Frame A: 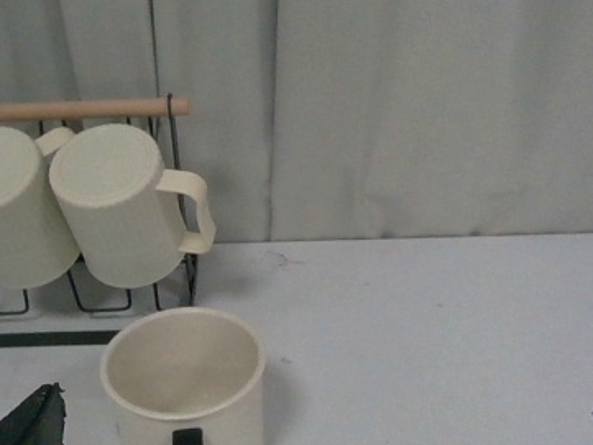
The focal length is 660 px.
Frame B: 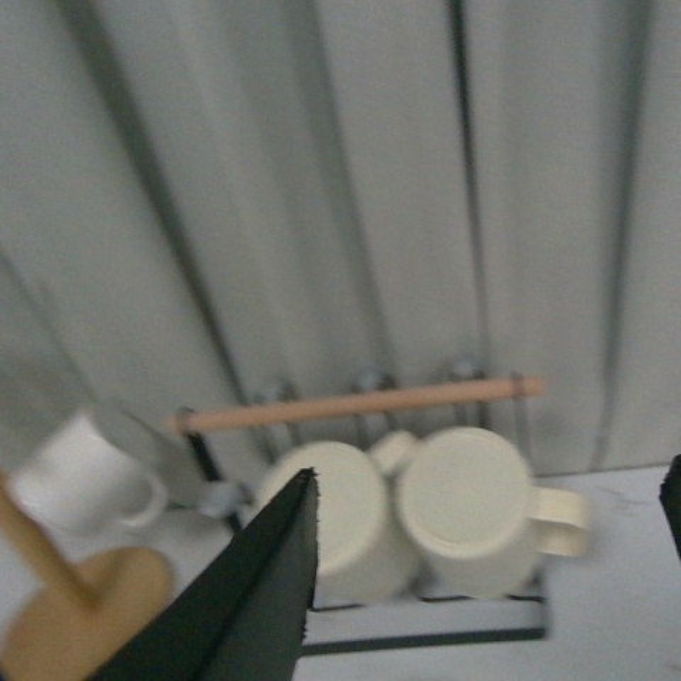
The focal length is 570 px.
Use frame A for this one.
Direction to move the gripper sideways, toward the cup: left.
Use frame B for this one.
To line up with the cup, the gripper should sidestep right.
